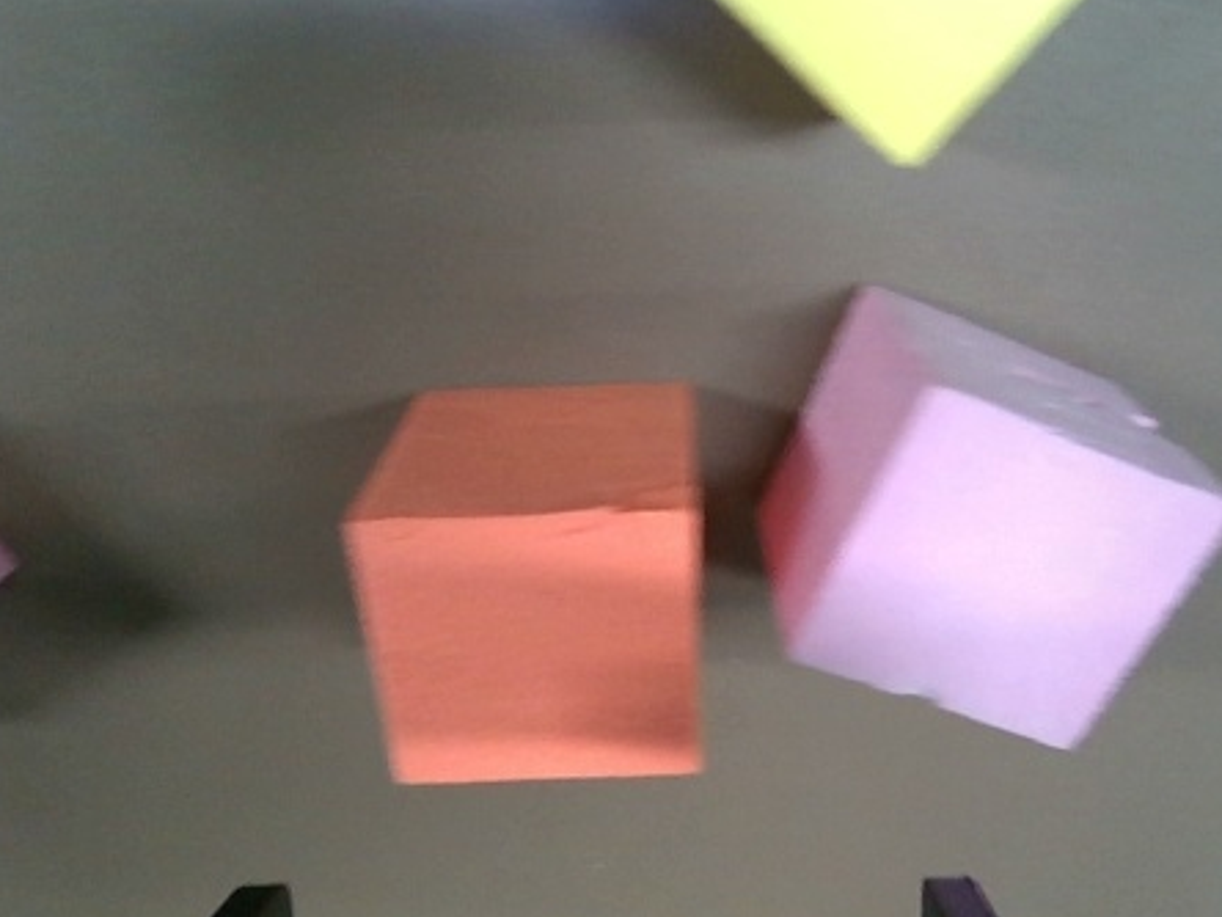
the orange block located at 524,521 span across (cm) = 6.0
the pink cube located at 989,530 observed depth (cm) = 18.3
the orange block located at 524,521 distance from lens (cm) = 18.2
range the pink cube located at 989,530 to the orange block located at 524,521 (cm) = 8.0
